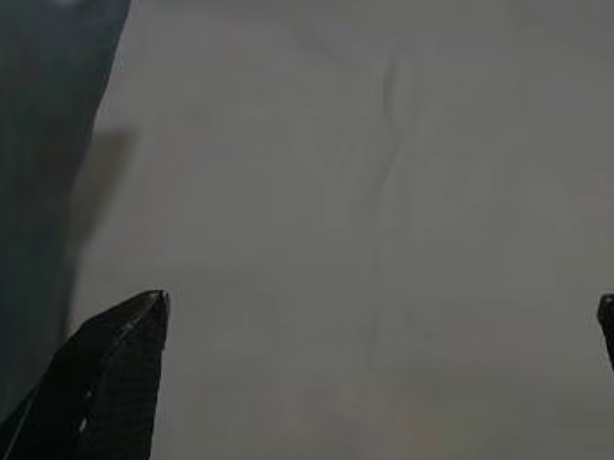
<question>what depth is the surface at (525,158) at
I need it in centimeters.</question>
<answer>Approximately 40.4 cm.</answer>
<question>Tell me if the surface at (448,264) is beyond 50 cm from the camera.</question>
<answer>no</answer>
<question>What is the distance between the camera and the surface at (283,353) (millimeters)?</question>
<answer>The depth is 314 mm.</answer>
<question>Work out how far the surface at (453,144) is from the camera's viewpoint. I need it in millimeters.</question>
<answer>409 mm or so.</answer>
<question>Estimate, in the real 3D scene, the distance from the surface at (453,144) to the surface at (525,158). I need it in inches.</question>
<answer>1.6 in or so.</answer>
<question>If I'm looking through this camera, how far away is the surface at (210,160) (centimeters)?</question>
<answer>Its depth is about 39.1 cm.</answer>
